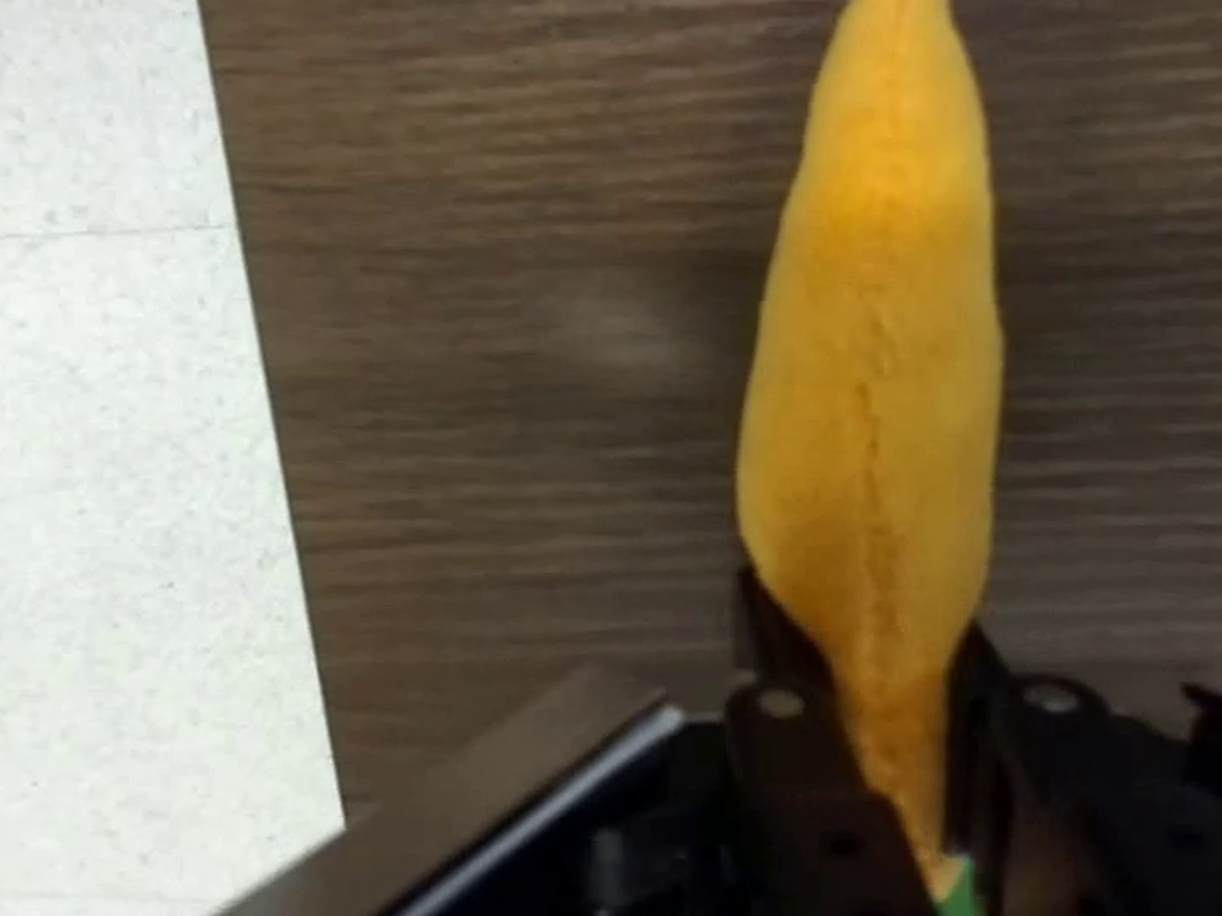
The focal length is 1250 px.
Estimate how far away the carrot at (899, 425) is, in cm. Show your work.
Real span ≈ 3.0 cm
Opposite edges: (742, 414), (999, 433)
Span in the image = √((999 - 742)² + (433 - 414)²) = 258 px
Depth = focal length × real span / span in the image = 1250 × 3.0 / 258 = 14.5 cm
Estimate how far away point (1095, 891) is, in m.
0.100
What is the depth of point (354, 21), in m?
0.158
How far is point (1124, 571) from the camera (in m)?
0.179
